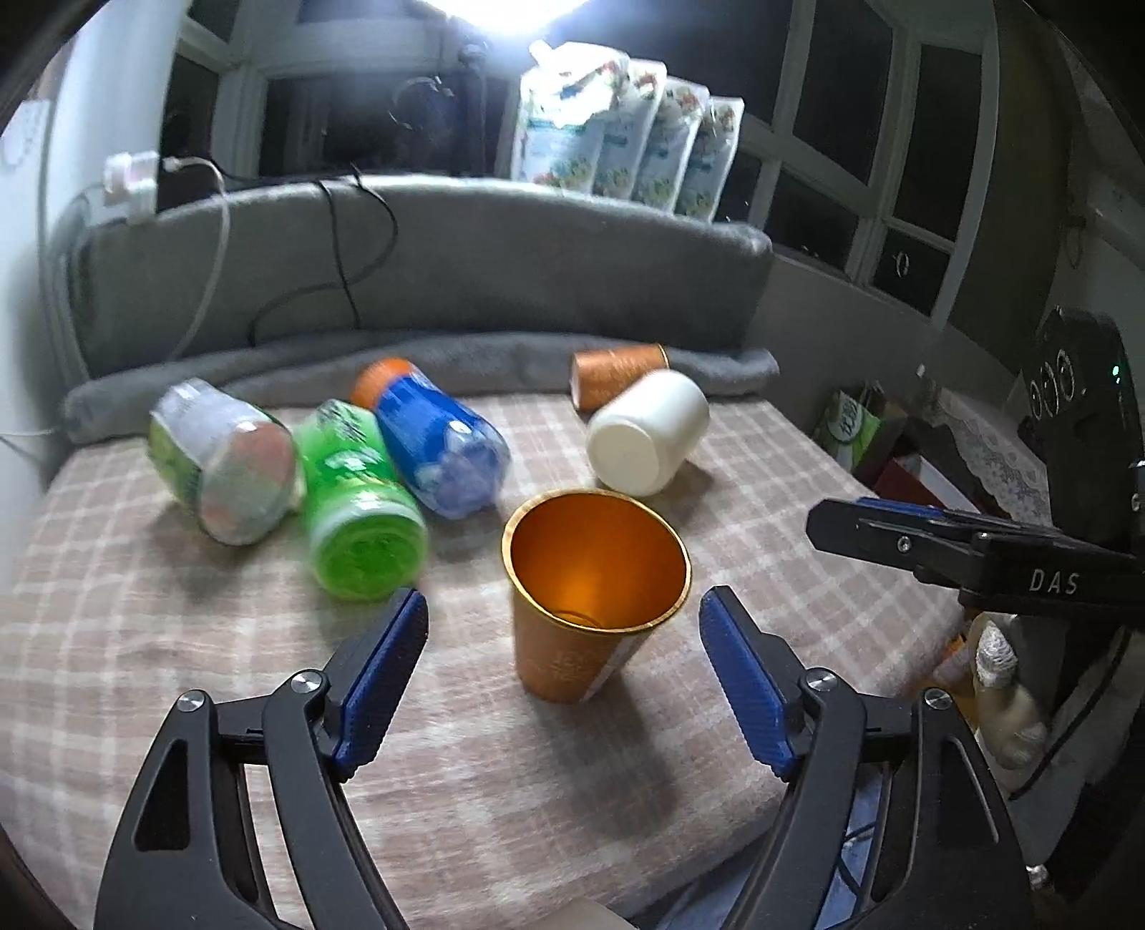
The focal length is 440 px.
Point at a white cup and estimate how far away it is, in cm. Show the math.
Pixel: (642, 434)
Edge pixels: (614, 399), (681, 465)
Size in pixels = sqrt((681 - 614)**2 + (465 - 399)**2) = 94 px
Real size ~ 6.6 cm
Depth = focal length * real size / size in pixels = 440 * 6.6 / 94 = 30.9 cm
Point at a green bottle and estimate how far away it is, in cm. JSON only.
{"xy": [363, 521], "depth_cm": 18.5}
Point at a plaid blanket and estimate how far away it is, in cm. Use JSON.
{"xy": [499, 805], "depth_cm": 14.4}
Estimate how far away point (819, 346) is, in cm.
61.0
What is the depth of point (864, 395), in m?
0.724
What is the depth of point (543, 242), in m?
0.382
